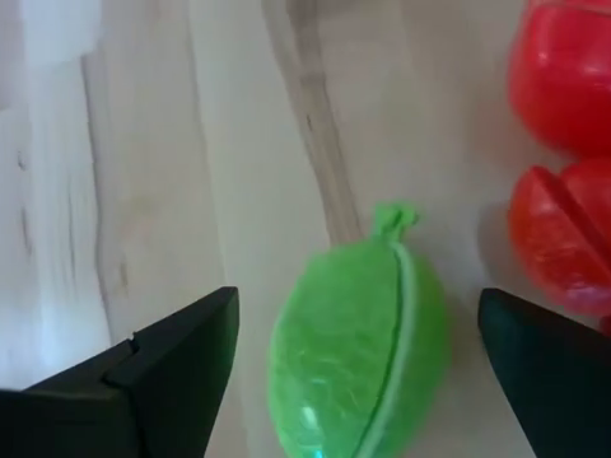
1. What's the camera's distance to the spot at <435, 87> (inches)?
5.9 in
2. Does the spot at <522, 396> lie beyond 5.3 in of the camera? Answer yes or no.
no
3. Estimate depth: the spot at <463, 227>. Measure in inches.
5.5 in
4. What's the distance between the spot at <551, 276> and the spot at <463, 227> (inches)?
1.6 in
